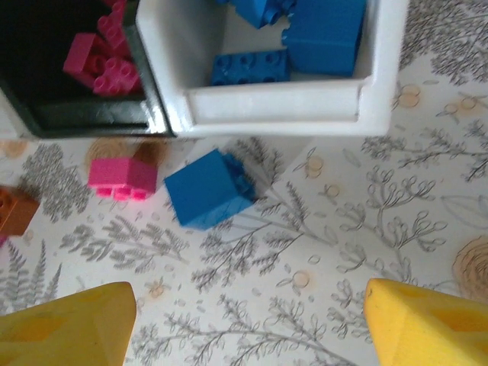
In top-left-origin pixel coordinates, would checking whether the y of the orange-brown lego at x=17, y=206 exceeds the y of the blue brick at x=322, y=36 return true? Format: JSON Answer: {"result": "yes"}
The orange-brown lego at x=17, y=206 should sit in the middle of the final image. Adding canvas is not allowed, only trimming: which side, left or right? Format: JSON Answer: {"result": "right"}
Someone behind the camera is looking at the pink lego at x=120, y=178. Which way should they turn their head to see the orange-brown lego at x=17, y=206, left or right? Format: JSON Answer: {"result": "left"}
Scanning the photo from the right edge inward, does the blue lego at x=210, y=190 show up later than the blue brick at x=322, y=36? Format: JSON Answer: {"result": "yes"}
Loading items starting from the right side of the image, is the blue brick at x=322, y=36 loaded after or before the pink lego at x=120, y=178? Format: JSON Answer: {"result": "before"}
